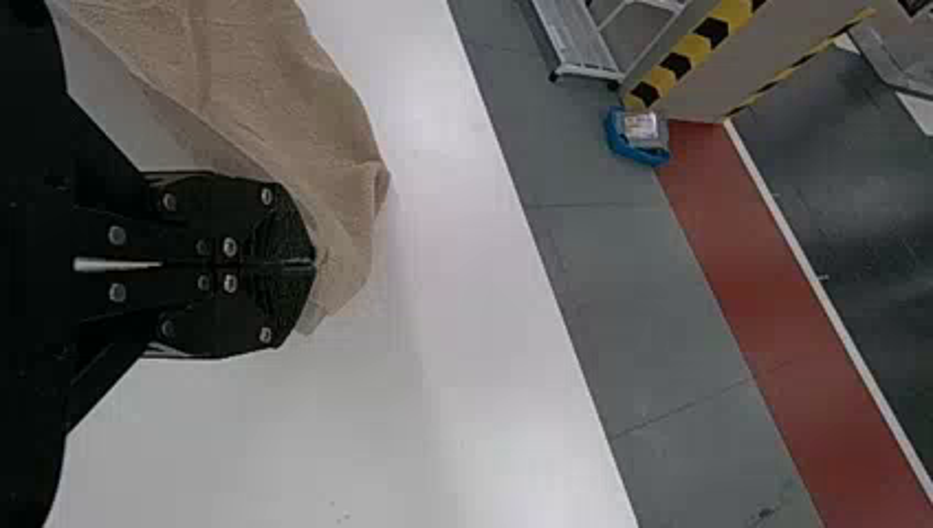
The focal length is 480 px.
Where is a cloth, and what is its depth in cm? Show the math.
Location: (254, 100)
Edge pixels: (194, 156), (325, 55)
Apparent span = √((325 - 194)² + (156 - 55)²) = 165 px
Real span ≈ 15.8 cm
Distance from the camera = focal length · real span / apparent span = 480 · 15.8 / 165 = 46.0 cm
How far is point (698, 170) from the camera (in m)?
2.43
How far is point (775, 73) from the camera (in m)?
2.37
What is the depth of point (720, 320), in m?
1.98
